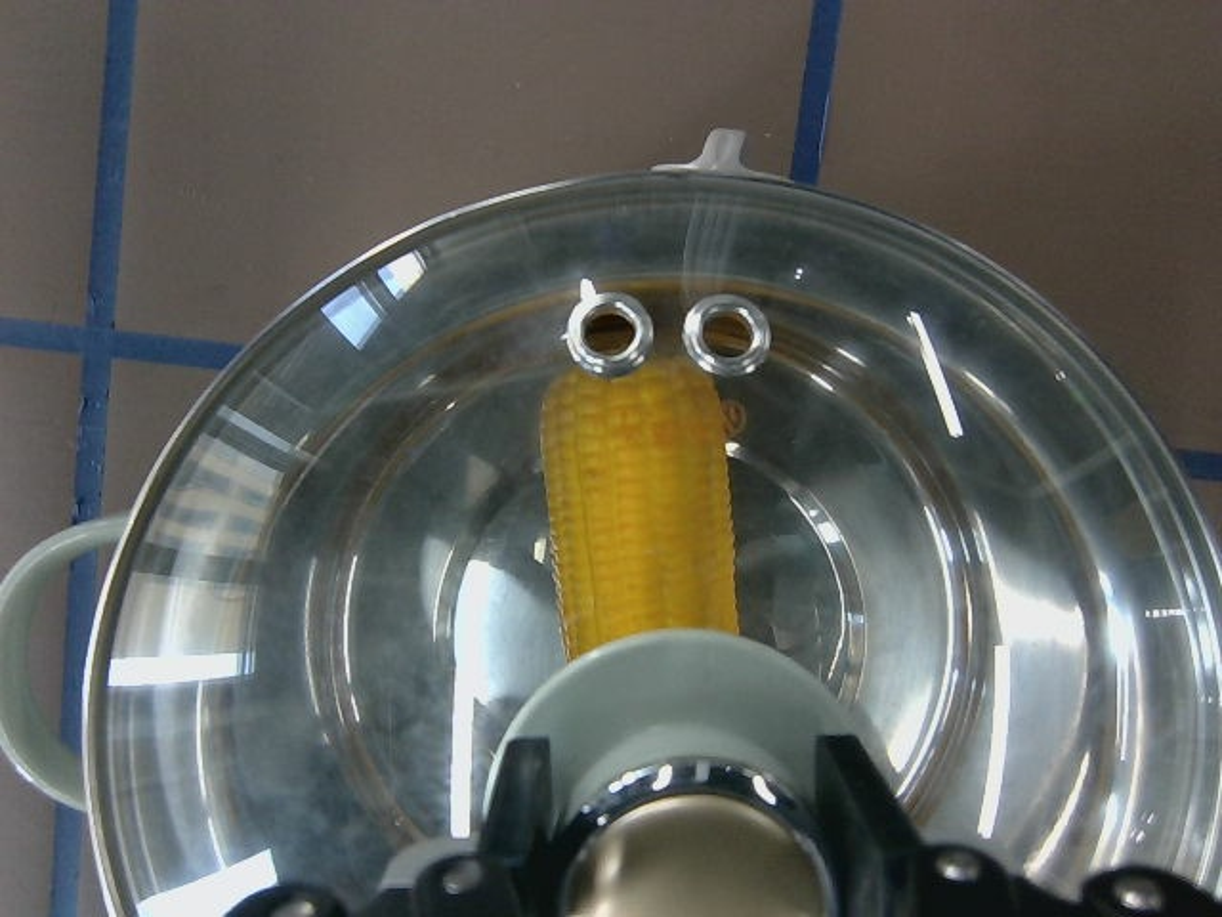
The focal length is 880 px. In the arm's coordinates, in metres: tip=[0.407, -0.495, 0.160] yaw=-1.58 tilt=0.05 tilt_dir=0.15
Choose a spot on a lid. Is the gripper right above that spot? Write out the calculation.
Lid: pixel (974, 543)
Going straight down, the gripper lands at: (682, 784)
Error right in the image ≈ 0.085 m
Error up in the image ≈ 0.031 m
Image right, in the arm's axes = (cos(yaw), sin(yaw)) = (cos(-1.58), sin(-1.58)) = (-0.009, -1.000)
Image up, in the arm's axes = (-sin(yaw), cos(yaw)) = (1.000, -0.009)
Move = error right * image right + error up * image up = 0.085 * (-0.009, -1.000) + 0.031 * (1.000, -0.009) = (0.030, -0.085) m
Goal = tip + move = (0.407, -0.495) + (0.030, -0.085) = (0.437, -0.580) m
Distance to move = sqrt(0.030^2 + (-0.085)^2) = 0.090 m
Lined up (within 0.02 m)? 0.090 >= 0.02, so no
